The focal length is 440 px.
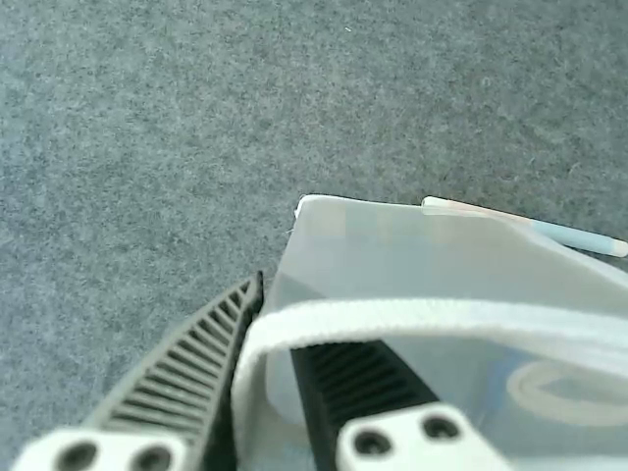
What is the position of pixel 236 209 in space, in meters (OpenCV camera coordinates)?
(-0.051, -0.018, 0.288)

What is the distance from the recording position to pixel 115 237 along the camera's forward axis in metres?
0.279

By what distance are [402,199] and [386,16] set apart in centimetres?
14.1

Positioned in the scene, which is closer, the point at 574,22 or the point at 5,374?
the point at 5,374

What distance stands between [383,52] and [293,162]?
107 mm

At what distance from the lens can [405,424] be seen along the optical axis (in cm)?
7.2

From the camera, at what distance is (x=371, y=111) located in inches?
12.24

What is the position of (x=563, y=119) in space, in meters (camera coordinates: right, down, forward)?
(0.179, -0.085, 0.320)

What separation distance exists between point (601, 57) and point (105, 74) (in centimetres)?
36.0

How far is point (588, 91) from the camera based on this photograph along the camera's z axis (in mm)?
325

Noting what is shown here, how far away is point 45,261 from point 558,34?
39.2 cm

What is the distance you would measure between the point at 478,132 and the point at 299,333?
0.265 metres

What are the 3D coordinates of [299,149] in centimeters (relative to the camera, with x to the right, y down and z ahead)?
(-1.0, -6.0, 30.1)

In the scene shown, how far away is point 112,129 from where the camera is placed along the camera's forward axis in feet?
0.967

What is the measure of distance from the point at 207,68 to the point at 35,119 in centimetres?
11.7

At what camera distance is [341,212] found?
10.96 inches

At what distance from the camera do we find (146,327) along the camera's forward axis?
26.8cm

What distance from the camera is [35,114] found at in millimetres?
293

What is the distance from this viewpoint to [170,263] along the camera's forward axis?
277 millimetres
